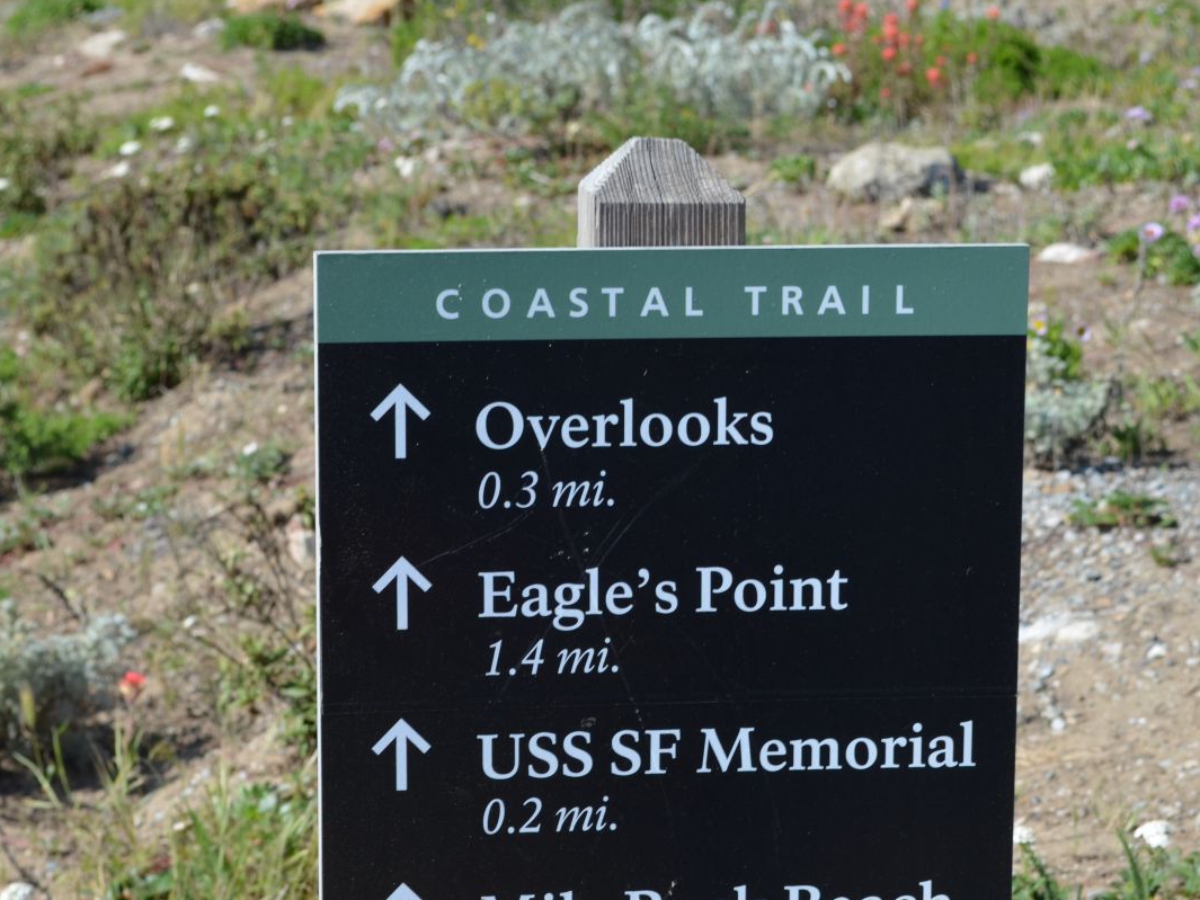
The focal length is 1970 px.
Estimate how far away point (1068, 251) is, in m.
6.939
